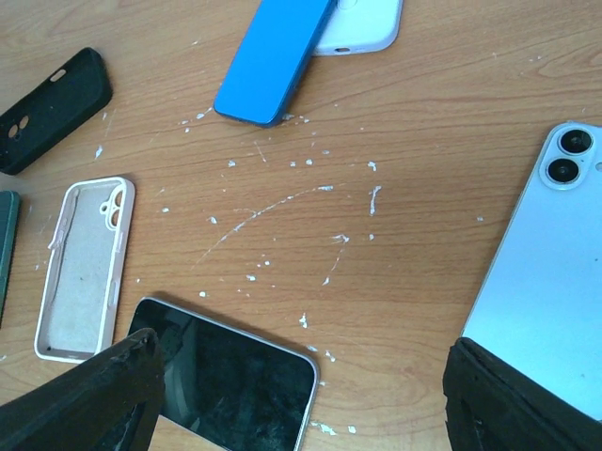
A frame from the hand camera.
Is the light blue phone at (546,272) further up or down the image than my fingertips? up
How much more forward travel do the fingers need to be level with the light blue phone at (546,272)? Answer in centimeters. 9.0 centimeters
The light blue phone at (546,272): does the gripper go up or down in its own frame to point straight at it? down
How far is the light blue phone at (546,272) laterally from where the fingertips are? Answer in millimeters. 126 millimeters to the right
